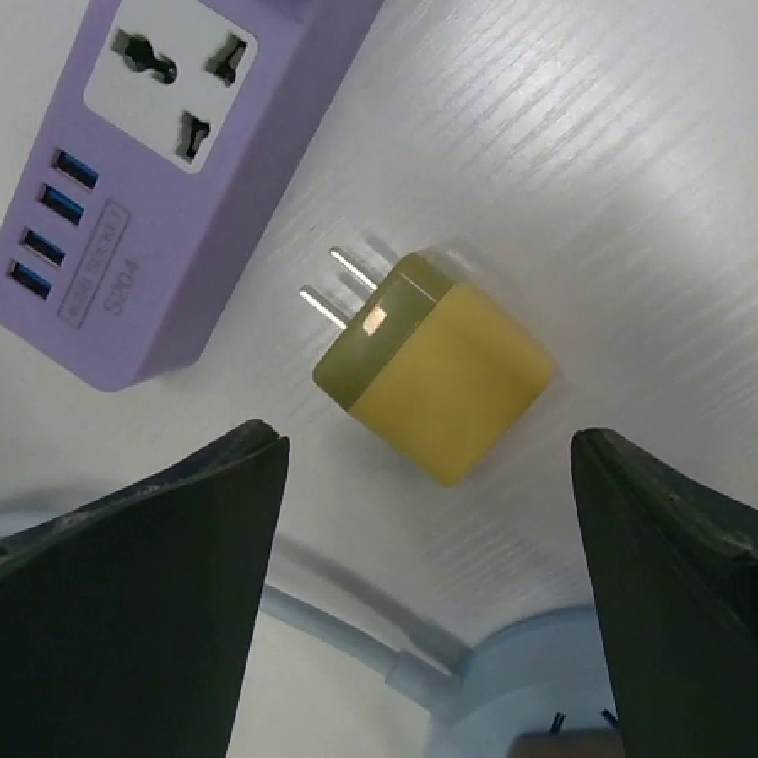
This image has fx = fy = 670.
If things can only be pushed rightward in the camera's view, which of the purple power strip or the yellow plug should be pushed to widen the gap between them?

the yellow plug

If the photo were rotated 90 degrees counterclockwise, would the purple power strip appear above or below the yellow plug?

below

